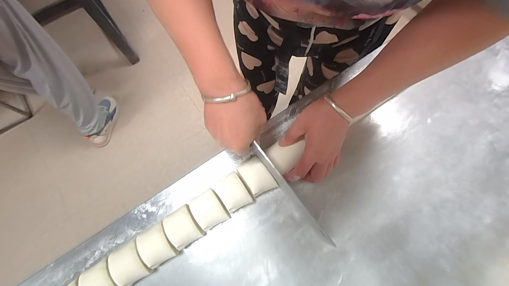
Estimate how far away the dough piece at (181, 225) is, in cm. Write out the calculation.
Endpoints: (171, 213), (191, 243)
True span: about 5.5 cm
Apparent span = sqrt((191 - 171)^2 + (243 - 213)^2) = 36 px
Focal length: about 230 px
Distance from the camera = focal length * true span / apparent span = 230 * 5.5 / 36 = 35.1 cm
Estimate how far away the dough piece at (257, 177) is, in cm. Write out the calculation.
Endpoints: (246, 162), (266, 191)
True span: about 5.7 cm
Apparent span = sqrt((266 - 246)^2 + (191 - 162)^2) = 35 px
Distance from the camera = focal length * true span / apparent span = 230 * 5.7 / 35 = 37.5 cm
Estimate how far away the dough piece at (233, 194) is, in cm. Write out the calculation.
Endpoints: (222, 178), (242, 207)
True span: about 5.5 cm
Apparent span = sqrt((242 - 222)^2 + (207 - 178)^2) = 35 px
Distance from the camera = focal length * true span / apparent span = 230 * 5.5 / 35 = 36.1 cm
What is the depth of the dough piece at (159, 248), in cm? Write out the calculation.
Endpoints: (145, 230), (164, 262)
True span: about 5.5 cm
Apparent span = sqrt((164 - 145)^2 + (262 - 230)^2) = 37 px
Distance from the camera = focal length * true span / apparent span = 230 * 5.5 / 37 = 34.2 cm
